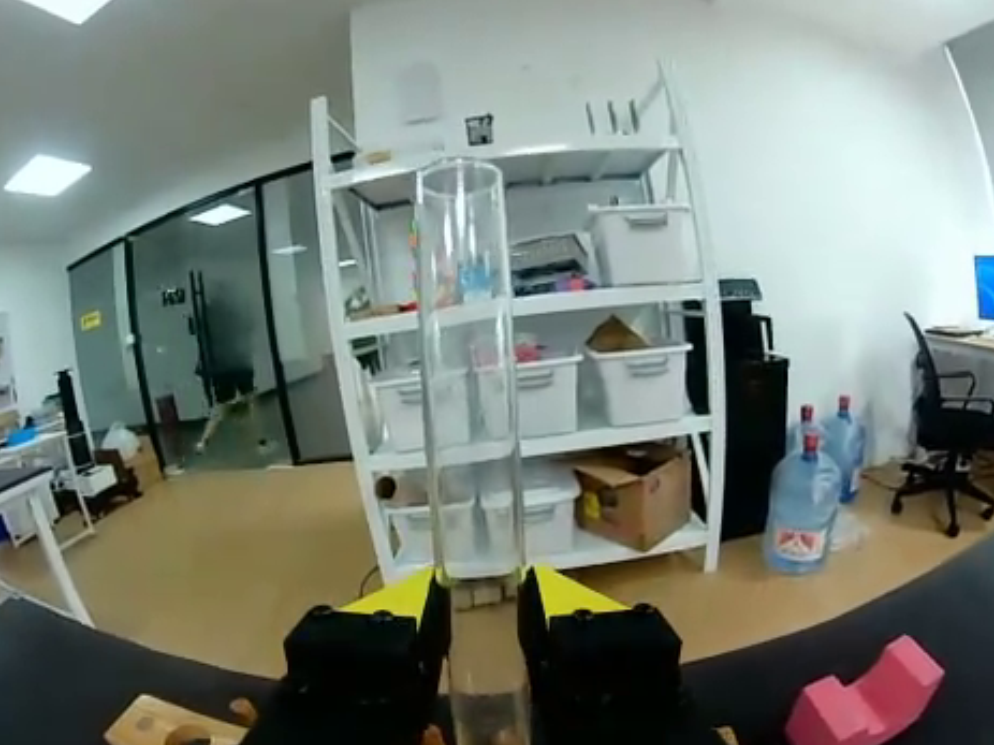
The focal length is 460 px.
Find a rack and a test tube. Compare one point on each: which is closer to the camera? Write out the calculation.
Rack: at (391, 179), depth ≈ 129.5 cm
Test tube: at (458, 207), depth ≈ 10.3 cm
Compare the depths: 10.3 < 129.5
Closer: test tube
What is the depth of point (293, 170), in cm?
281.9
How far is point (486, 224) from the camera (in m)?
0.106
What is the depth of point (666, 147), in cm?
115.1
